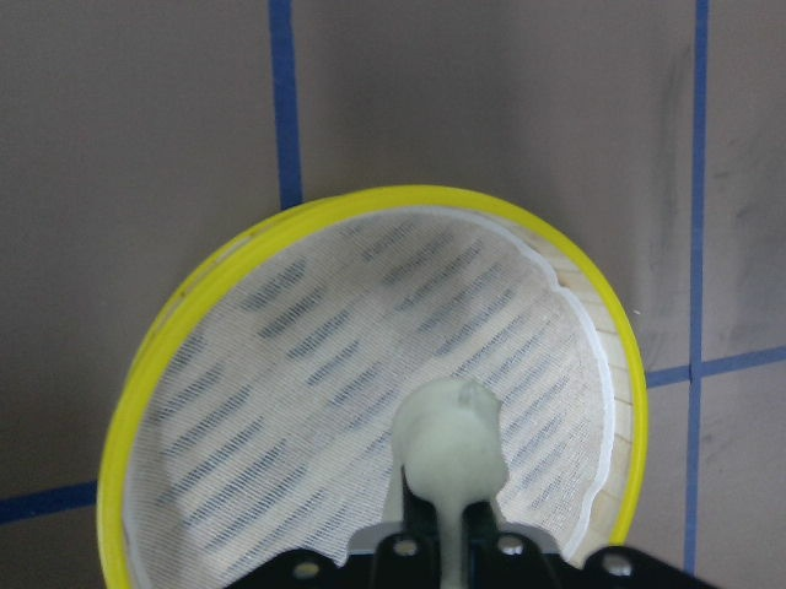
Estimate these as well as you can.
distance gripper fingertips→the cream-white bun near <447, 444>? Report lengths in millimetres. Number only. -> 22
